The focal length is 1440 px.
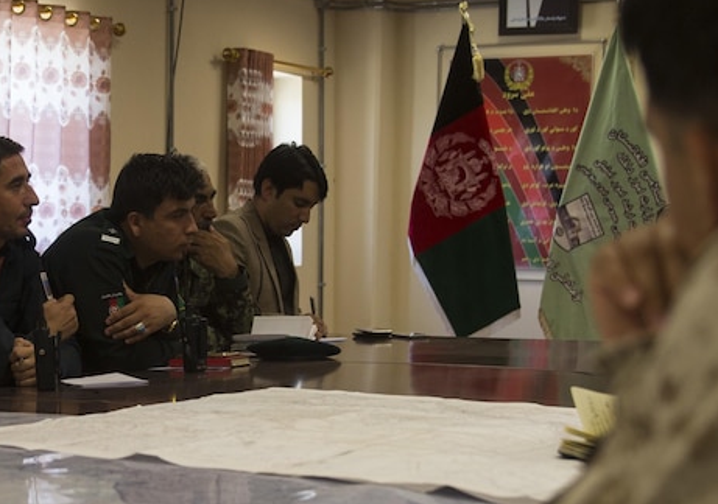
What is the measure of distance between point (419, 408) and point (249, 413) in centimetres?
35

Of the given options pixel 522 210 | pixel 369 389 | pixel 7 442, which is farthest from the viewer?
pixel 522 210

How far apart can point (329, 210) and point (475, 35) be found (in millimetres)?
1341

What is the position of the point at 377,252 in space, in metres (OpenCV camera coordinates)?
(0.11, 0.01, 8.84)

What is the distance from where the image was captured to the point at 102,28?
665 centimetres

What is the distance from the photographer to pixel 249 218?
505cm

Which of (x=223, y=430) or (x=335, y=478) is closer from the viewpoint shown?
(x=335, y=478)

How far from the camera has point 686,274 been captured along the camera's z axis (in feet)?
3.16

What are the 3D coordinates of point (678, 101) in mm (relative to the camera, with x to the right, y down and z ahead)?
(183, -86, 855)

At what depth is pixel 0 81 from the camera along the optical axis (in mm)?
6048

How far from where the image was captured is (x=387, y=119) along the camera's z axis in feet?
28.8

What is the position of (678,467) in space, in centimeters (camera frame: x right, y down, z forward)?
(15, 10, 70)

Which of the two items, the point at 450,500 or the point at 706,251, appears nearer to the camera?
the point at 706,251

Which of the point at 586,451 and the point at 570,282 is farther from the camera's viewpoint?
the point at 570,282

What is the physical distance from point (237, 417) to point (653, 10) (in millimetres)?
1899

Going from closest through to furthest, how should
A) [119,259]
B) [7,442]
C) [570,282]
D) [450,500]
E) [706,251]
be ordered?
[706,251]
[450,500]
[7,442]
[119,259]
[570,282]

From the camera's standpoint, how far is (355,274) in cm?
887

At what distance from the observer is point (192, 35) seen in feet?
24.7

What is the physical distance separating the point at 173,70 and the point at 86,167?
3.41 feet

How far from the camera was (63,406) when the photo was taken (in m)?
2.82

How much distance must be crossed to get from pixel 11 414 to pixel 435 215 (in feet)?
15.4

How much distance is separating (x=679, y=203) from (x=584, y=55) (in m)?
7.55

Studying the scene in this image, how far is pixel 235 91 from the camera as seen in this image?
7.71 meters
